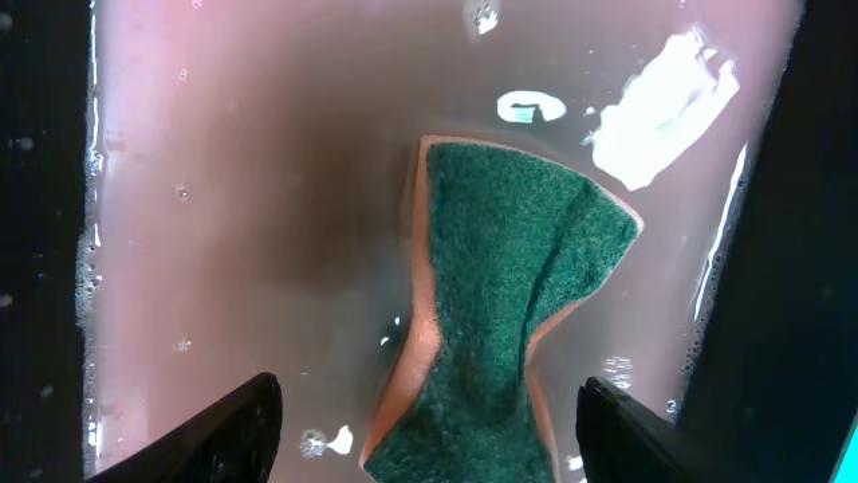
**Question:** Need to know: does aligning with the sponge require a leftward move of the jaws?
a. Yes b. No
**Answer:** b

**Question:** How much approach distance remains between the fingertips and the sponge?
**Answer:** 0.8 centimetres.

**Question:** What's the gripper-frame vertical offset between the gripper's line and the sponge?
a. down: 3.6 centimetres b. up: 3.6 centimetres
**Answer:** b

